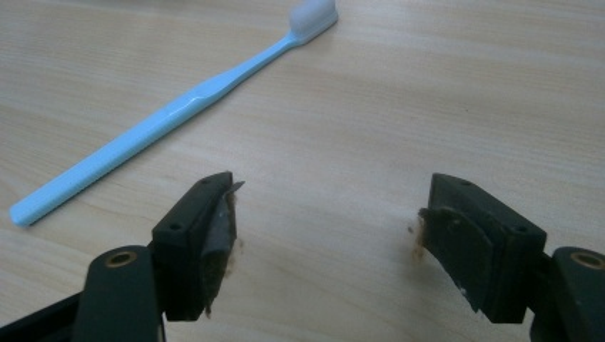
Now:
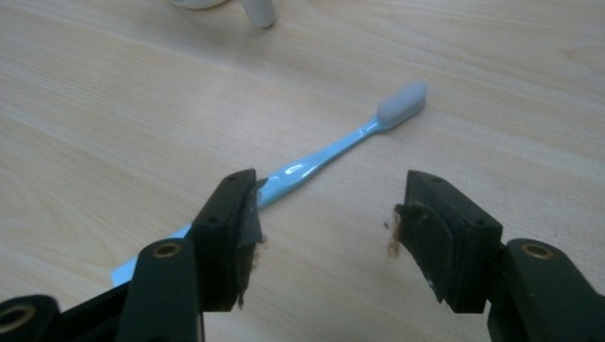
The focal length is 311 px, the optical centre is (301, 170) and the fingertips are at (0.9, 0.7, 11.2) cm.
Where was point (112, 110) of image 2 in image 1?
[30, 64]
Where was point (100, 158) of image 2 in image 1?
[14, 109]
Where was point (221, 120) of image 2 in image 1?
[143, 57]
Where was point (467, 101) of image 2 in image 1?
[377, 11]
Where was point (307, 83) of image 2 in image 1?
[224, 16]
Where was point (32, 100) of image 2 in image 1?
out of view
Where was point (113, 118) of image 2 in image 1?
[31, 71]
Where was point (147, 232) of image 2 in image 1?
[58, 168]
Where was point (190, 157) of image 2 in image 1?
[110, 94]
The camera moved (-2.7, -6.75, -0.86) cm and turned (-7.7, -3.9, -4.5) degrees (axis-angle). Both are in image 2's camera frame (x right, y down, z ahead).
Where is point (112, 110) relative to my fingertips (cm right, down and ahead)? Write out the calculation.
Same point in image 1: (30, 64)
Lens distortion: small
With the camera's turn undone = (30, 64) rotated by (7.7, 3.9, 4.5) degrees = (61, 2)
Parallax in y = 2 − 110 = -108 px
Pixels from centre = 2 − 170 = -168 px
Depth = (focal length × move down − pixels from centre × move ahead) ÷ parallax = (311 × (-6.75) − (-168) × (-0.86)) ÷ (-108) = (-2099.25 − 144.48) ÷ (-108) = -2243.73 ÷ (-108) = 20.8 cm
Right of the camera ≈ -12.9 cm
Down from the camera ≈ -4.1 cm
From the fingertips = (right, down, depth) − fingertips = (-12.9, -4.1, 20.8) − (0.9, 0.7, 11.2) = (-13.8, -4.8, 9.6) cm
Between the fingers? no
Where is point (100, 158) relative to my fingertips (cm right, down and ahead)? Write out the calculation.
Same point in image 1: (14, 109)
Lens distortion: small
With the camera's turn undone = (14, 109) rotated by (7.7, 3.9, 4.5) degrees = (48, 48)
Parallax in y = 48 − 158 = -110 px
Pixels from centre = 48 − 170 = -122 px
Depth = (focal length × move down − pixels from centre × move ahead) ÷ parallax = (311 × (-6.75) − (-122) × (-0.86)) ÷ (-110) = (-2099.25 − 104.92) ÷ (-110) = -2204.17 ÷ (-110) = 20.0 cm
Right of the camera ≈ -13.1 cm
Down from the camera ≈ -0.8 cm
From the fingertips = (right, down, depth) − fingertips = (-13.1, -0.8, 20.0) − (0.9, 0.7, 11.2) = (-14.0, -1.5, 8.8) cm
Between the fingers? no
